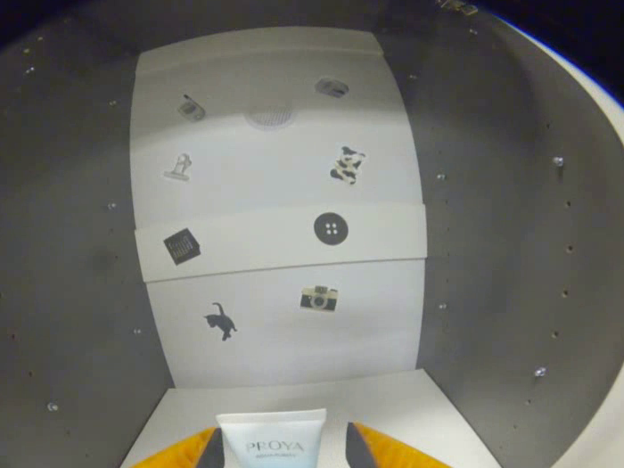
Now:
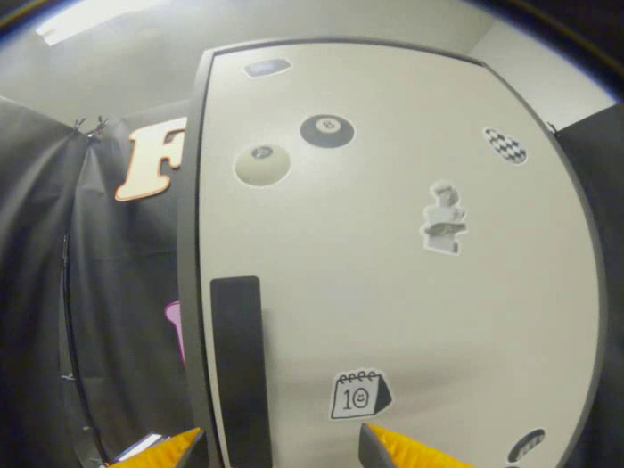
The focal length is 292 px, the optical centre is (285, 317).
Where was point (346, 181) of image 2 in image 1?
out of view
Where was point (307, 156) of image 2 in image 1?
out of view
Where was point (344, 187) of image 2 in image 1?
out of view
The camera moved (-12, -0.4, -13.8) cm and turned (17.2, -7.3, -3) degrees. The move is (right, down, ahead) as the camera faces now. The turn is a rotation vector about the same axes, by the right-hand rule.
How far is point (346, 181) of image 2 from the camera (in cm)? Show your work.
In image 1: out of view, so can't triangulate
Estimated depth ≈ 18.0 cm
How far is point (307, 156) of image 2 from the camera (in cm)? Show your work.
In image 1: out of view, so can't triangulate
Estimated depth ≈ 18.4 cm
